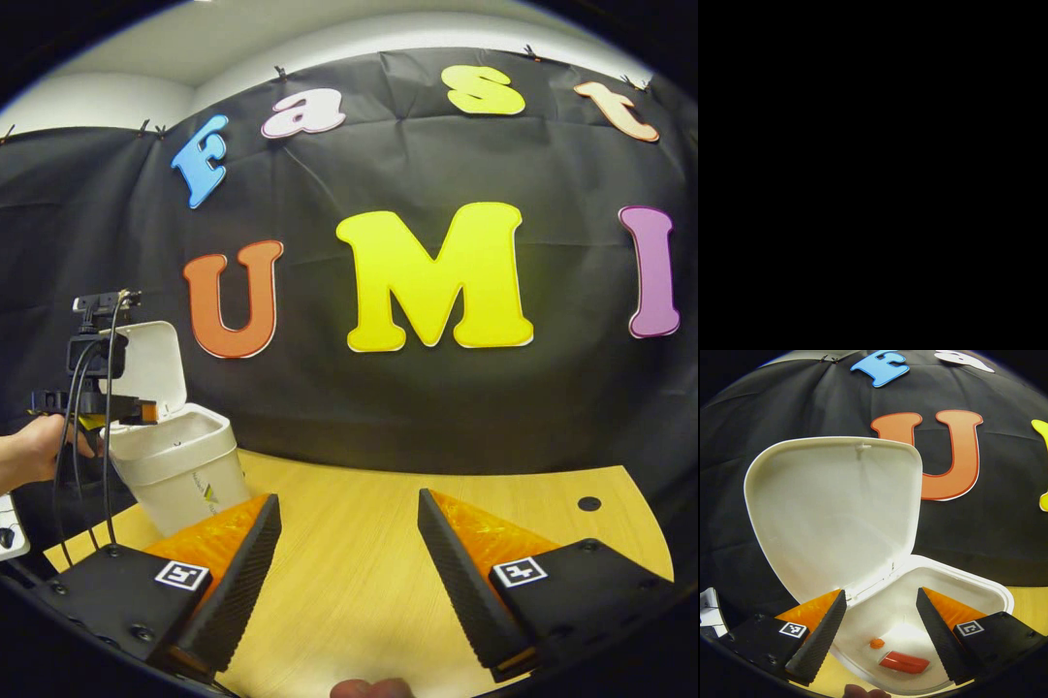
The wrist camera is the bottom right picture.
<question>Which is farther out, the garbage bin located at (x=963, y=577) or the lid located at (x=832, y=510)?</question>
<answer>The garbage bin.</answer>
<question>how much farther is the point at (x=976, y=557) compared to the point at (x=847, y=454)
I need it in cm. Round it.</question>
<answer>23 centimetres.</answer>
<question>What is the true 3D distance from the point at (x=843, y=432) to the garbage bin located at (x=963, y=577) in cm? Round it.</question>
<answer>53 centimetres.</answer>
<question>For this image, determine the depth of the point at (x=843, y=432). I need it in cm. Round it.</question>
<answer>41 centimetres.</answer>
